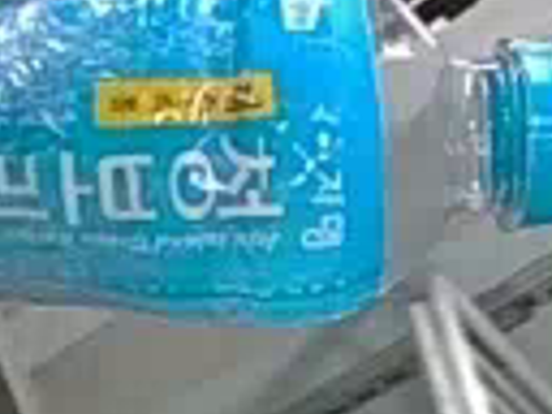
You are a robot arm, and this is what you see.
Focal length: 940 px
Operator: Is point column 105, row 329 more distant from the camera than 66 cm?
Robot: No
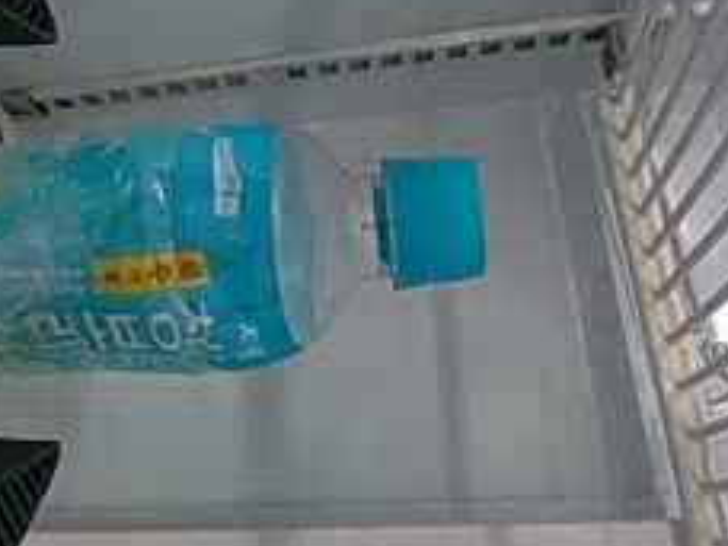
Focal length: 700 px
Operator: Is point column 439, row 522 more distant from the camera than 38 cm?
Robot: No
